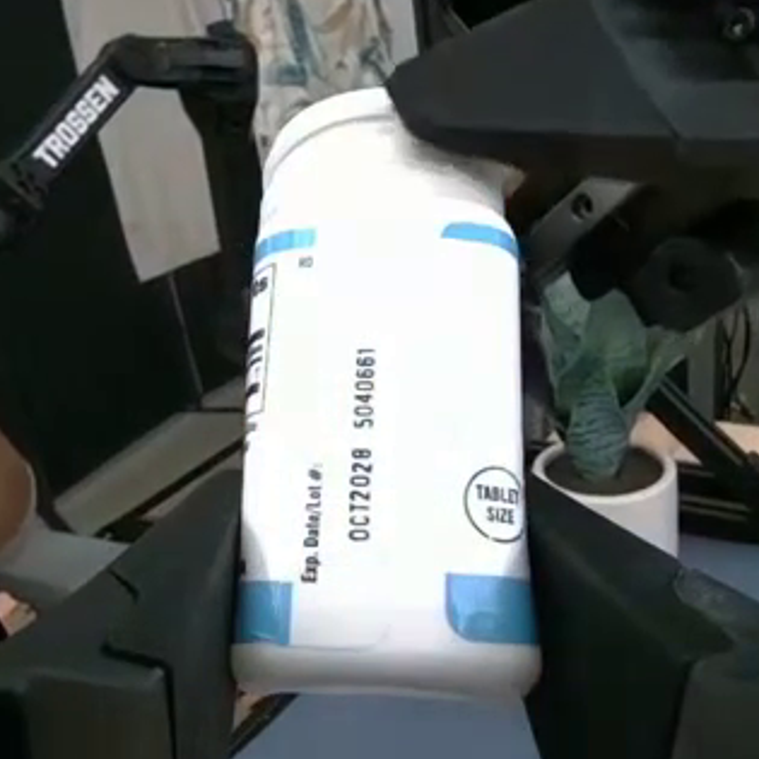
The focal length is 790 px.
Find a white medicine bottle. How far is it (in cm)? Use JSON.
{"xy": [384, 586], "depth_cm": 8.6}
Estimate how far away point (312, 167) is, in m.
0.110
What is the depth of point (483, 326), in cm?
9.9
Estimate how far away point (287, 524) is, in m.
0.090
